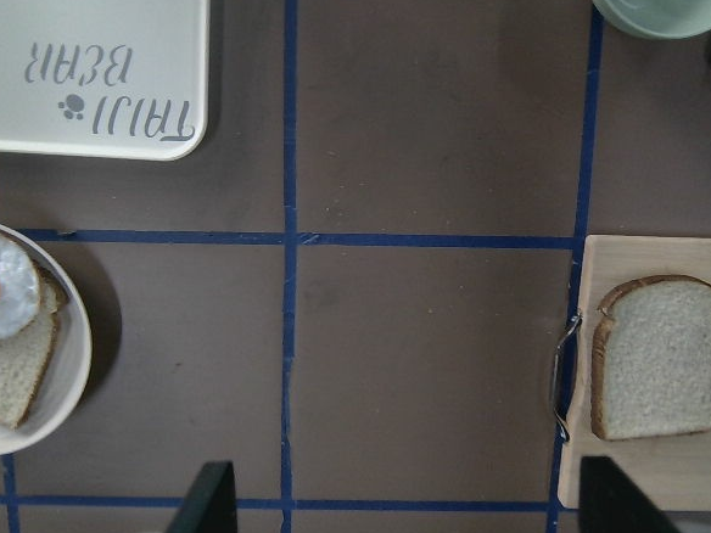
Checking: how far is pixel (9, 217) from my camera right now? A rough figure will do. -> about 0.46 m
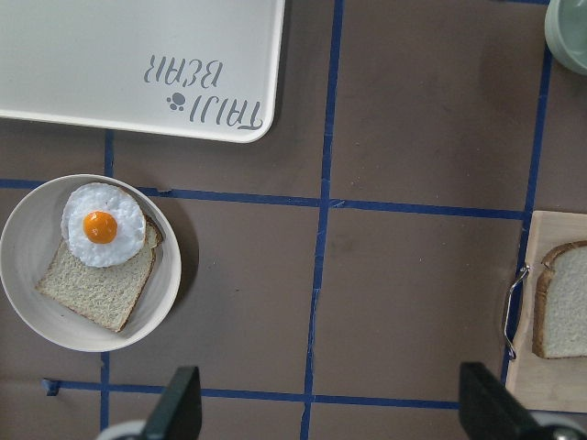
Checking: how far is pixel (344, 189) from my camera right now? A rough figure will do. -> about 0.48 m
